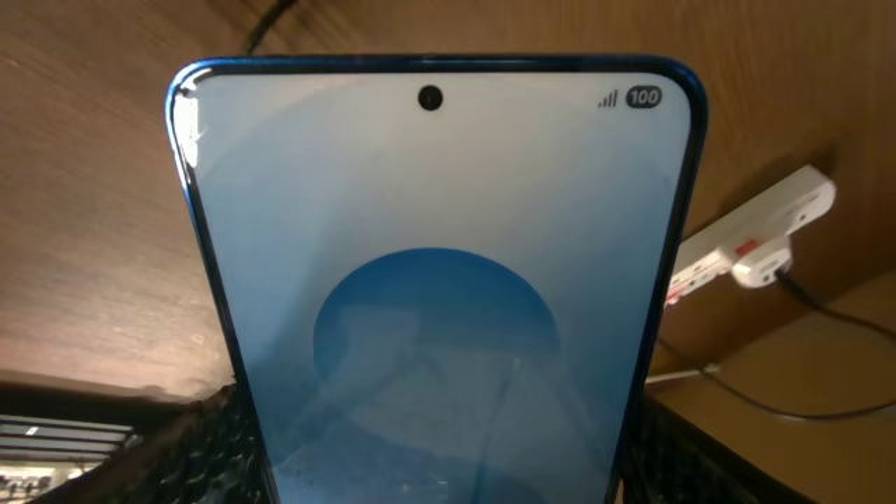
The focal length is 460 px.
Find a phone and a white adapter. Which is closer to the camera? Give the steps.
Phone: at (437, 198), depth: about 6.8 cm
White adapter: at (742, 245), depth: about 39.0 cm
Comparison: 6.8 < 39.0
Answer: phone
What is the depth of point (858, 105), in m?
0.357
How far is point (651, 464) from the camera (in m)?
0.088
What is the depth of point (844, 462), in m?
0.598
